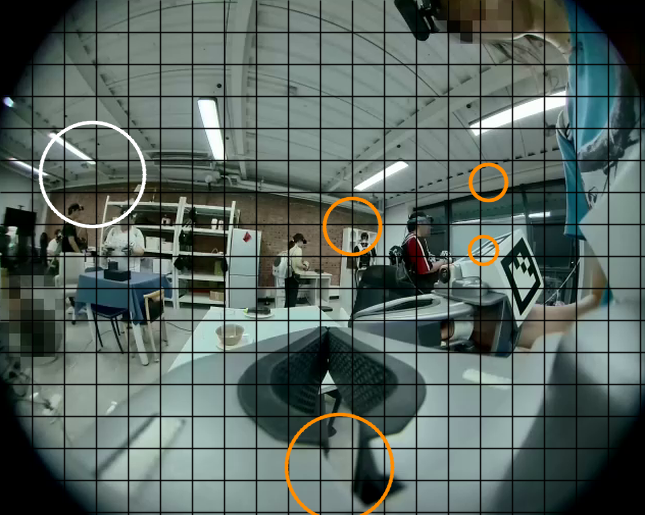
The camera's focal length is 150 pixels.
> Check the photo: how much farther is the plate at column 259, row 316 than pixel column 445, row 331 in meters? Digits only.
0.70
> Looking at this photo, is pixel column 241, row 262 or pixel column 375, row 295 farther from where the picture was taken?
pixel column 241, row 262
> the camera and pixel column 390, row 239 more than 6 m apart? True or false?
False
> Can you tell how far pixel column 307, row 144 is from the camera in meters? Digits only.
2.10
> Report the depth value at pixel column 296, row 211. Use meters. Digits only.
3.59
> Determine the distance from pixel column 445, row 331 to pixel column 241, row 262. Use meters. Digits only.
2.94
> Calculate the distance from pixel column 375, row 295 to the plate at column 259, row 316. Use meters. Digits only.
0.82
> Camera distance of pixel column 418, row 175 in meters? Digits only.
2.61
